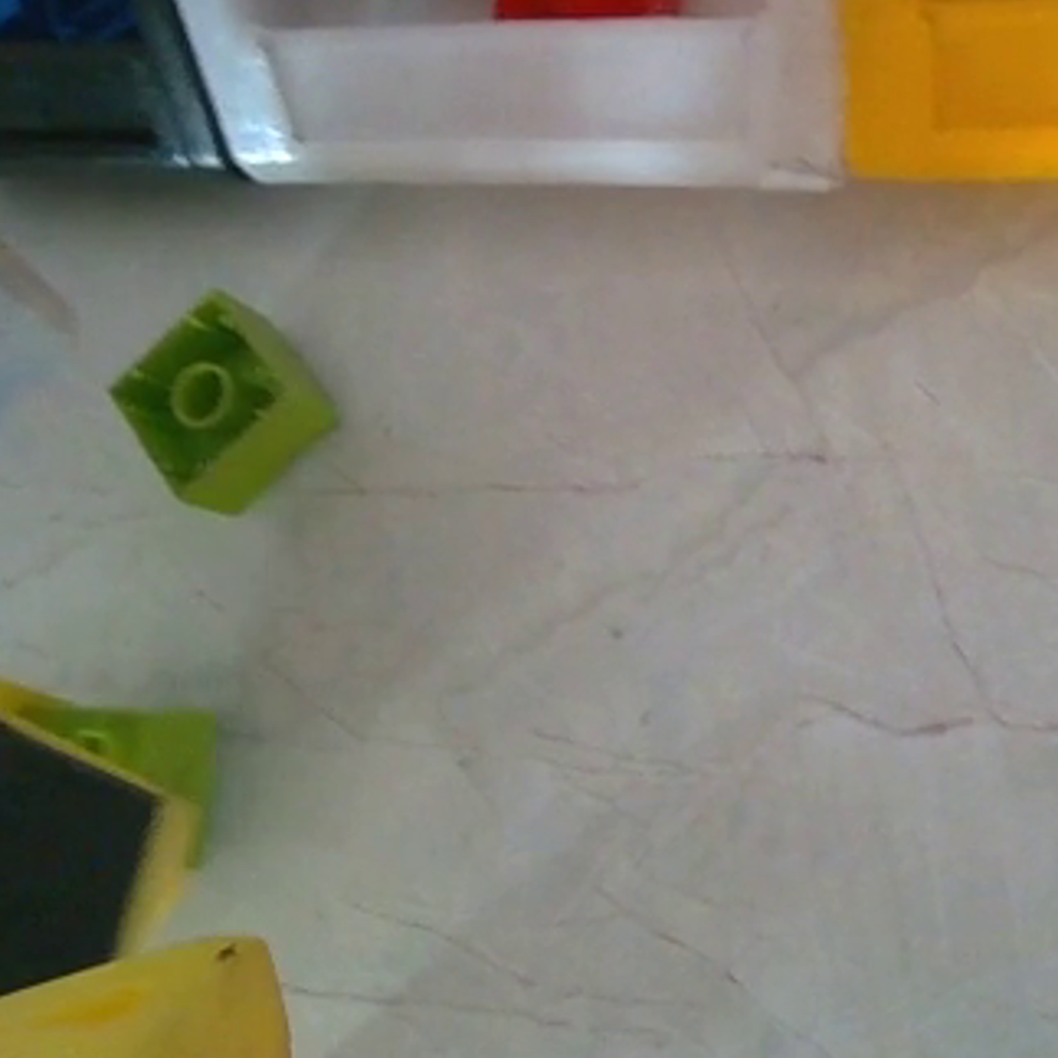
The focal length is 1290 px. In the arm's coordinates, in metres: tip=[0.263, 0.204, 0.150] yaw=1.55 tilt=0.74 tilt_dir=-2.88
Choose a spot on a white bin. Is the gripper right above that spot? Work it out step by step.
White bin: pixel (519, 80)
Where the gripper would land: (916, 908)
Error right in the picture ≈ -0.057 m
Error up in the picture ≈ 0.142 m
Picture right, in the arm's axes = (cos(yaw), sin(yaw)) = (cos(1.55), sin(1.55)) = (0.021, 1.000)
Picture up, in the arm's axes = (-sin(yaw), cos(yaw)) = (-1.000, 0.021)
Move = error right × picture right + error up × picture up = -0.057 × (0.021, 1.000) + 0.142 × (-1.000, 0.021) = (-0.143, -0.054) m
Goal = tip + move = (0.263, 0.204) + (-0.143, -0.054) = (0.120, 0.150) m
Length of the move = √((-0.143)² + (-0.054)²) = 0.153 m
Lined up (within 0.02 m)? 0.153 ≥ 0.02, so no
